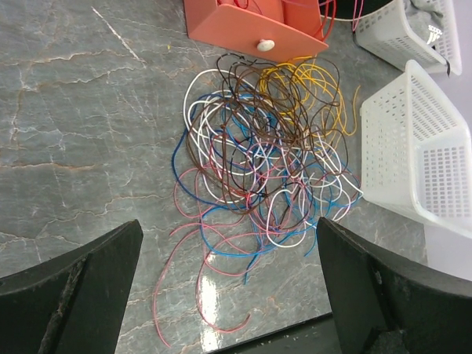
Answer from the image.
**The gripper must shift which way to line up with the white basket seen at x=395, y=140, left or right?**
Right

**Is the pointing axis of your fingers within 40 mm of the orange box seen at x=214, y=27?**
Yes

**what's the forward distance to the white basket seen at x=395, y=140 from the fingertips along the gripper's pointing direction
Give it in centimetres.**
28.6 cm

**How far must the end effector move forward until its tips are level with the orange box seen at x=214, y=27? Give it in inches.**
10.4 in

